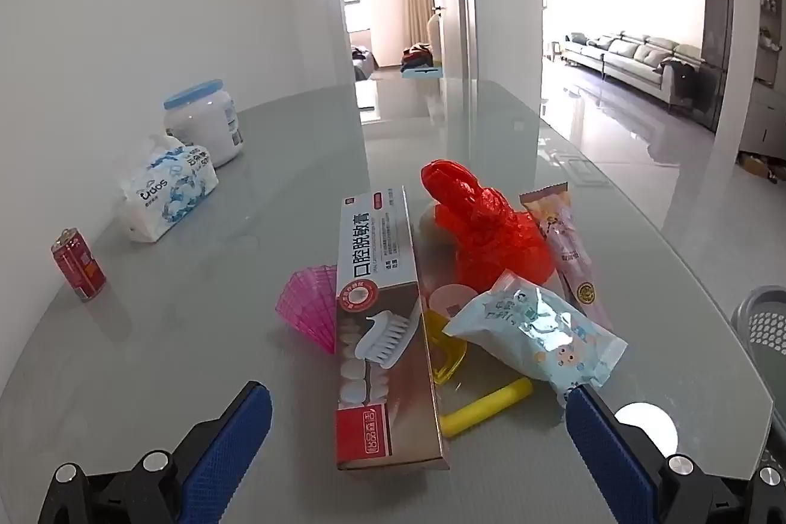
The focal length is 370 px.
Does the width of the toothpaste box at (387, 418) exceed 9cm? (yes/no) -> no
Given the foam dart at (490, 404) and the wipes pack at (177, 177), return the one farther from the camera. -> the wipes pack
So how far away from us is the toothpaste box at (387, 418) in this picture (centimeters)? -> 17.1cm
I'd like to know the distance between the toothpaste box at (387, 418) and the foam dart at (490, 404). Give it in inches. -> 2.9in
